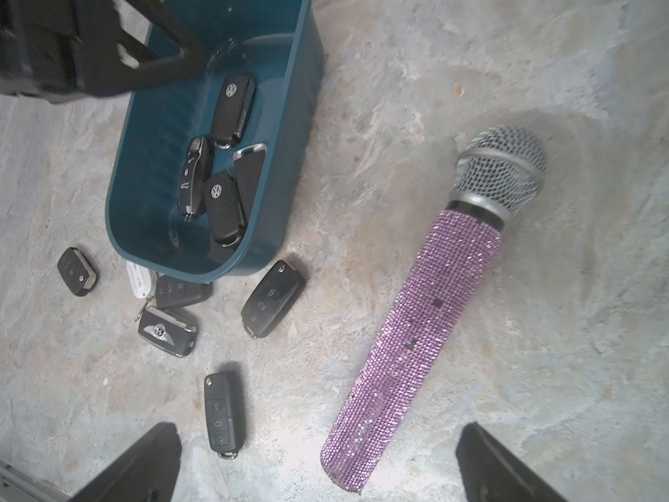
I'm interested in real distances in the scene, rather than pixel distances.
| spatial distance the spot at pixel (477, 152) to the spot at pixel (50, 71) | 240 mm |
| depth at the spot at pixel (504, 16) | 235 mm |
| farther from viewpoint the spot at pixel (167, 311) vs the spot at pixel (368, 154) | The spot at pixel (167, 311) |
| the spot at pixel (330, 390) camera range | 235 mm |
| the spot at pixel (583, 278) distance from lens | 195 mm |
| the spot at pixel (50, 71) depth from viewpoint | 149 mm |
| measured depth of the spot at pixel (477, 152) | 182 mm |
